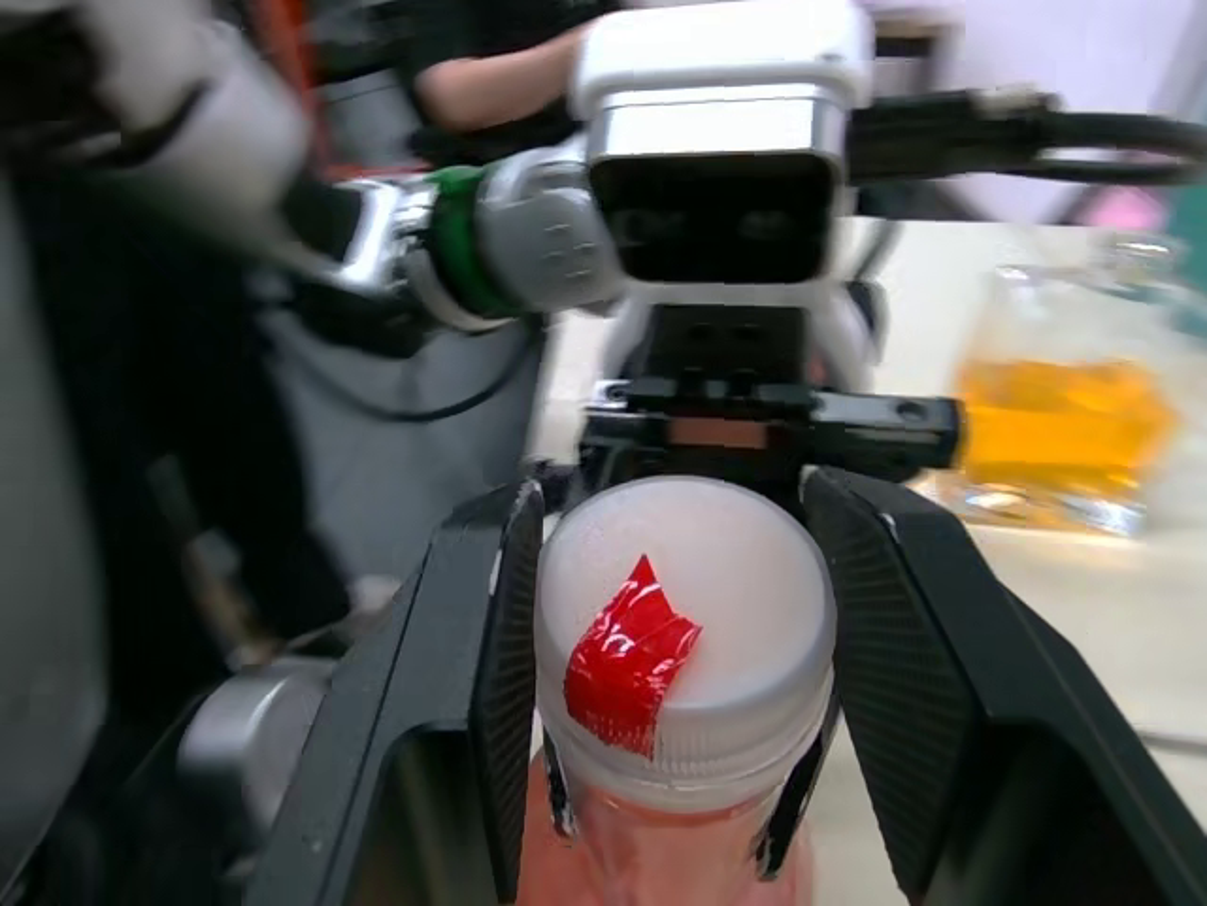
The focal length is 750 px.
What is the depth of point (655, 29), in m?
0.11
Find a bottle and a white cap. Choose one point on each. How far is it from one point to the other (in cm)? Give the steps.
Bottle: pixel (681, 712), depth ≈ 7.5 cm
White cap: pixel (740, 567), depth ≈ 8.8 cm
Offset across the image ≈ 1.5 cm
Depth offset = 8.8 − 7.5 = 1.3 cm
Straight-line distance = √(offset across the image² + depth offset²) = √(1.5² + 1.3²) = 2.0 cm
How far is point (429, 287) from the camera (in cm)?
29.3
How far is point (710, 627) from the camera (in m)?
0.08
